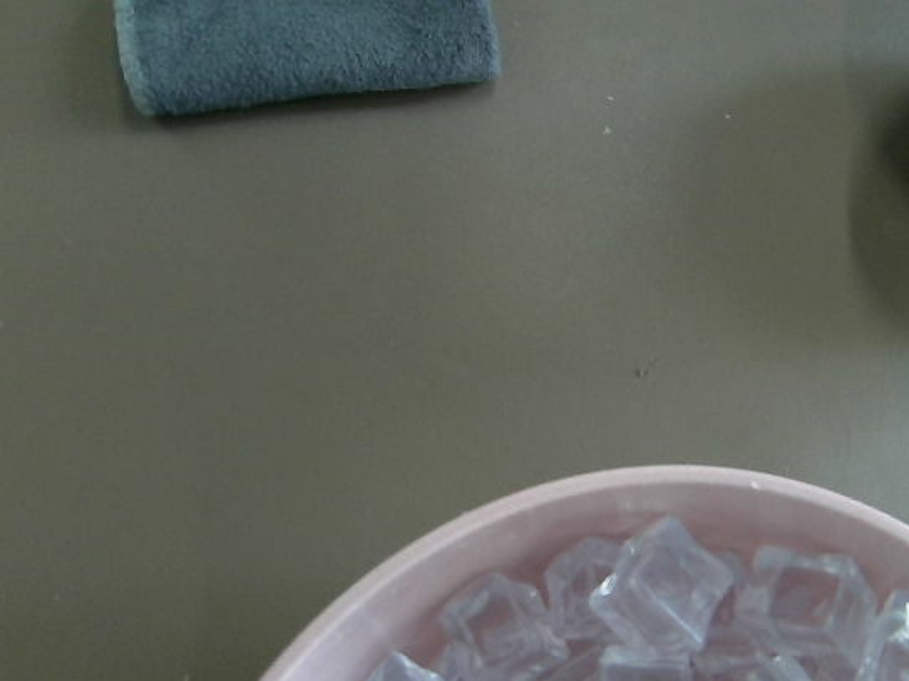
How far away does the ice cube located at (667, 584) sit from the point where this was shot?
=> About 17.8 cm.
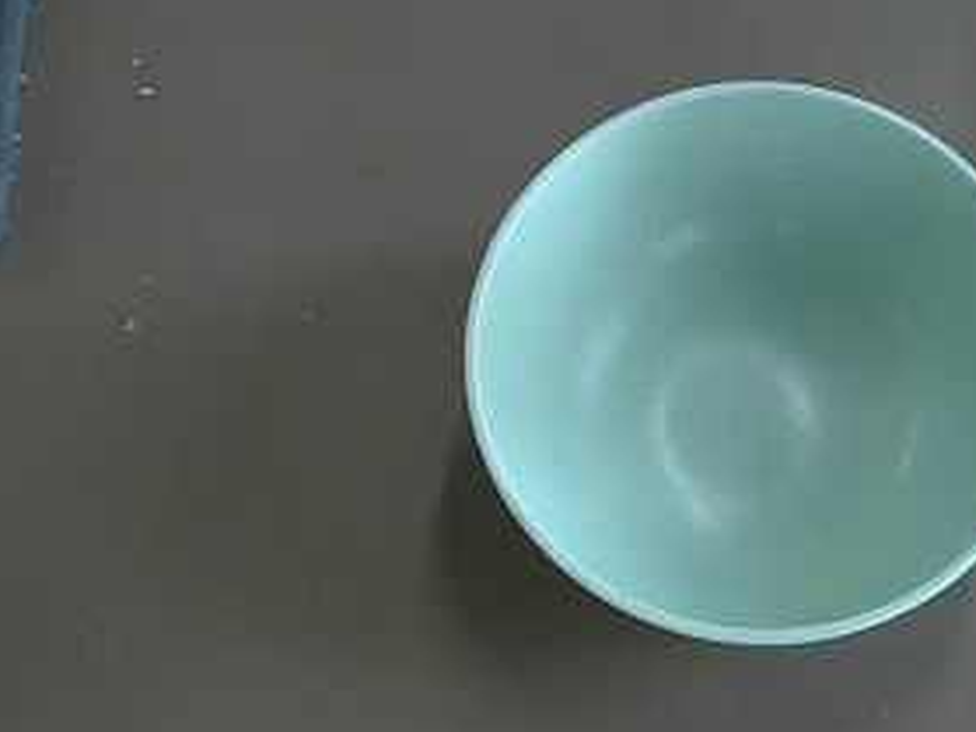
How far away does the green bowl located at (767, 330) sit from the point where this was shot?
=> About 41.5 cm.
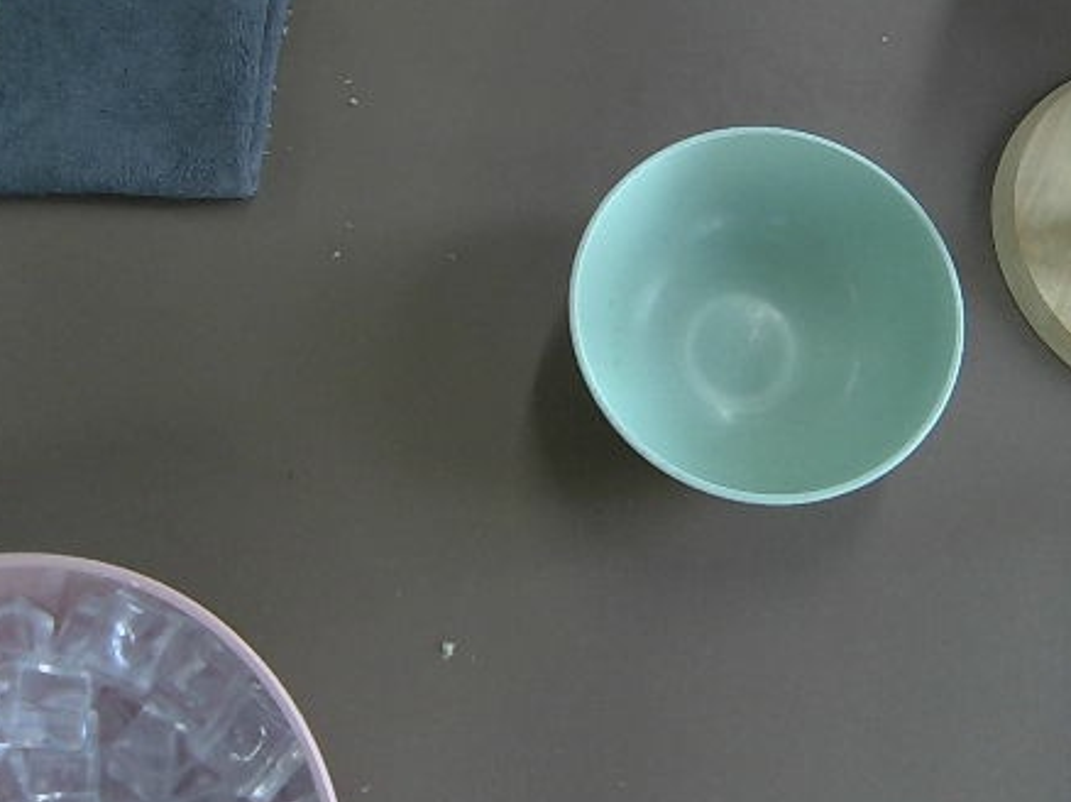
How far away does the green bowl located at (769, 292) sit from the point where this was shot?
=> About 43.5 cm.
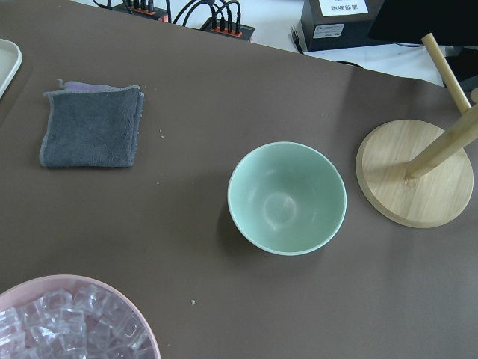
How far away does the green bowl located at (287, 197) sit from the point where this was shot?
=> About 43.9 cm.
